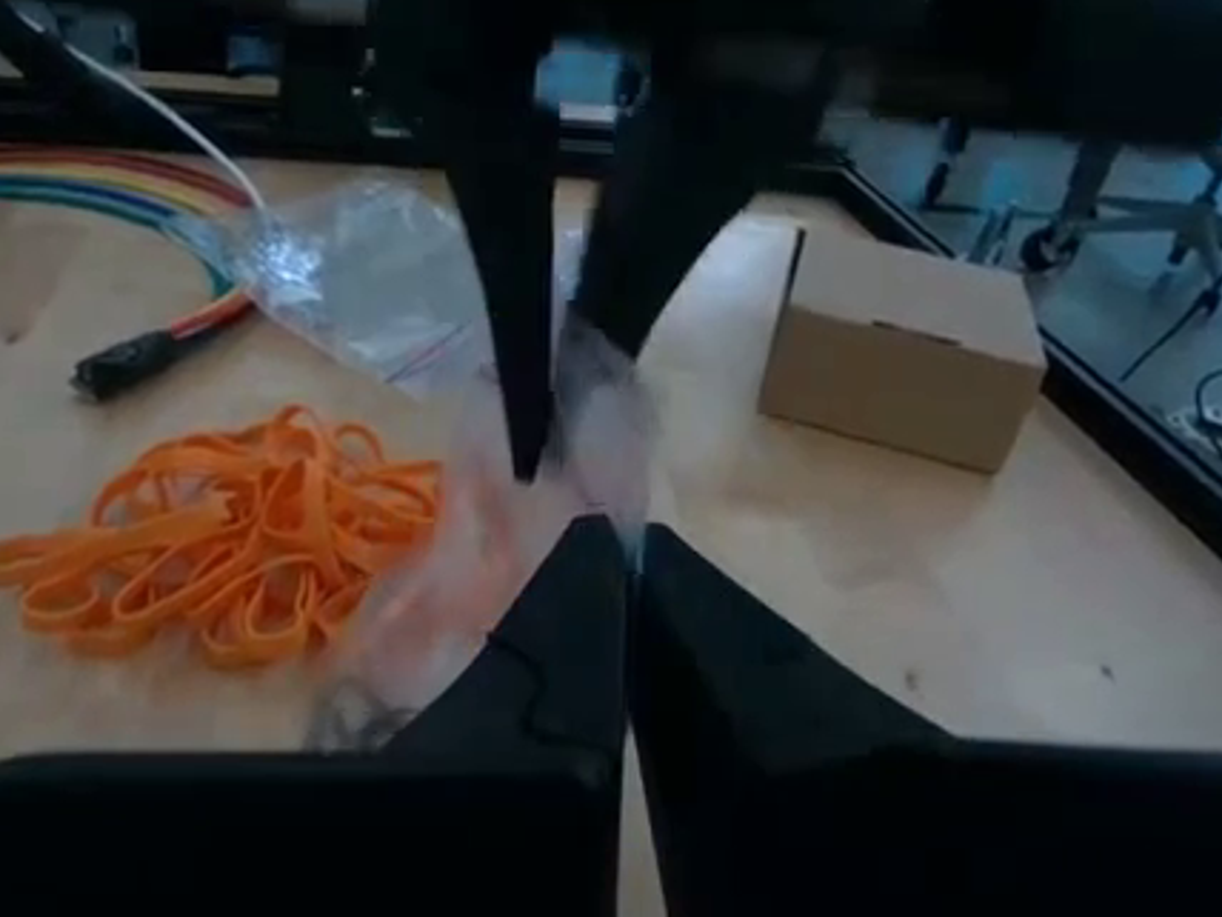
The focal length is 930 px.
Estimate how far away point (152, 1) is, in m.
0.13
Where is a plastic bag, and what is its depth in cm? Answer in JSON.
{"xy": [372, 689], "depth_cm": 25.1}
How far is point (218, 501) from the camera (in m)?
0.30
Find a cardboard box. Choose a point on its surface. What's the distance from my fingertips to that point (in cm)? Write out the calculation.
Where the fingertips would meet: at (611, 564), depth ≈ 10.9 cm
Cardboard box: at (903, 355), depth ≈ 37.4 cm
Forward = object depth - fingertip depth = 37.4 - 10.9 = 26.5 cm
Right of the fingertips ≈ 14.4 cm
Down from the fingertips ≈ -3.9 cm
Total distance = √(forward² + right² + down²) = √(26.5² + 14.4² + (-3.9)²) = 30.4 cm
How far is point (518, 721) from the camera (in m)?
0.06
